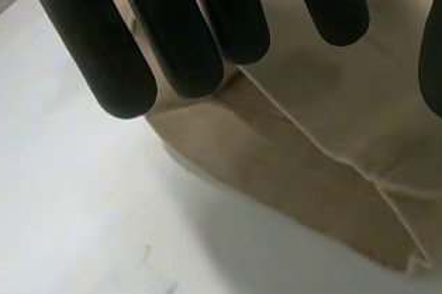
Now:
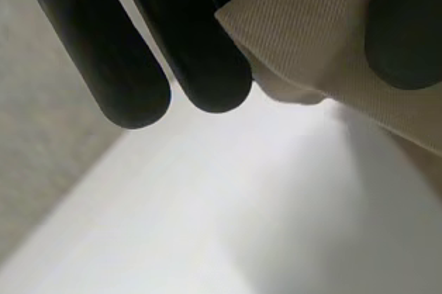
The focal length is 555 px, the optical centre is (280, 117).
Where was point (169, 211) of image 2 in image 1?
[50, 45]
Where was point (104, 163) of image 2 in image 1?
[8, 13]
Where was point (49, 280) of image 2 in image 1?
out of view
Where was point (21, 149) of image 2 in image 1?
out of view
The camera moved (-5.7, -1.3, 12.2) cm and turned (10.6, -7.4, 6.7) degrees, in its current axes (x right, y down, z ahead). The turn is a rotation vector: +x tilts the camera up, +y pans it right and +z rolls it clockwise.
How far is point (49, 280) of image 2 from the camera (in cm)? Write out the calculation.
Match in image 1: out of view, so can't triangulate
Depth ≈ 40.6 cm
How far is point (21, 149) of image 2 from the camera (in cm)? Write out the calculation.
Match in image 1: out of view, so can't triangulate
Depth ≈ 55.9 cm
